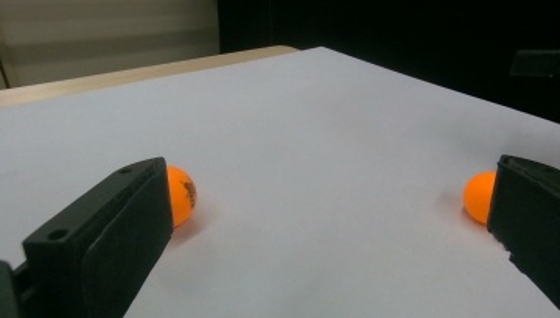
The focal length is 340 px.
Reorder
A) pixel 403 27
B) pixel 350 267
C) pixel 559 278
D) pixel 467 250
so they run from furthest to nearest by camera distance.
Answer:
pixel 403 27 → pixel 467 250 → pixel 350 267 → pixel 559 278

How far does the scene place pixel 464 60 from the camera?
2.769 ft

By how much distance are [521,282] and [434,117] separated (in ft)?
0.82

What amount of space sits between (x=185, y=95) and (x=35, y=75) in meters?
1.26

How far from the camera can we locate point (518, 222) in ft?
0.23

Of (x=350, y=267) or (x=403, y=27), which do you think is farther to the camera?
(x=403, y=27)

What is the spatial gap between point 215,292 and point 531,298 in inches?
7.55

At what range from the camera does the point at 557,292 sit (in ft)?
0.21

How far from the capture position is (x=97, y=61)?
1.46 meters

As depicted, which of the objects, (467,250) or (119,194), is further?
(467,250)

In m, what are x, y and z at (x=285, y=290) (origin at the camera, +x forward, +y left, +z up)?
(0.194, -0.003, -0.075)

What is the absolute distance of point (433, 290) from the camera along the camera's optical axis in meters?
0.20

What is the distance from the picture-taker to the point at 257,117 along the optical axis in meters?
0.37

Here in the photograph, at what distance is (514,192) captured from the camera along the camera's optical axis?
7.3cm

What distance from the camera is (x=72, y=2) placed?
1303 millimetres

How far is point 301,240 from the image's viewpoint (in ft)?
0.74

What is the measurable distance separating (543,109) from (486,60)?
176 millimetres

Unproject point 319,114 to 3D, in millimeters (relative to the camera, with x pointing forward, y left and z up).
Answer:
(396, -47, 53)

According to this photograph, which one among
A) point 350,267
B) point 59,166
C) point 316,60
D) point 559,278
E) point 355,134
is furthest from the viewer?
point 316,60

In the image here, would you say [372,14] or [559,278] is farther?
[372,14]

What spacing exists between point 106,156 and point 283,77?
277 millimetres

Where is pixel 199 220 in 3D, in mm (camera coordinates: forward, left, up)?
(234, 54, -42)

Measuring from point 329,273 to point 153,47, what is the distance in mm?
1644
